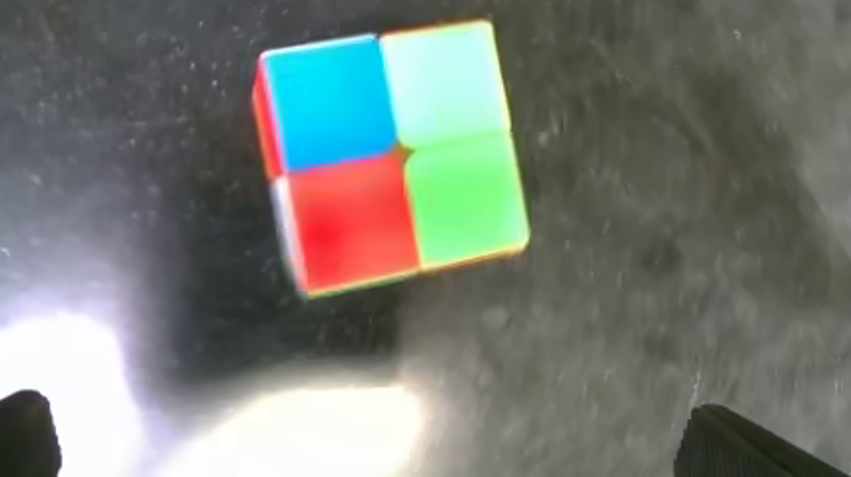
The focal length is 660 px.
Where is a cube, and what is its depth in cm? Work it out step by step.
Pixel: (382, 110)
Endpoints: (367, 36), (412, 273)
Size in pixels = √((412 − 367)² + (273 − 36)²) = 241 px
Physical size ≈ 5.0 cm
Depth = focal length × physical size ÷ size in pixels = 660 × 5.0 ÷ 241 = 13.7 cm
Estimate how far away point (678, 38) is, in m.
0.204
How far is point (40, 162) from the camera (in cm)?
17.0
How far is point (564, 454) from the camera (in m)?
0.197
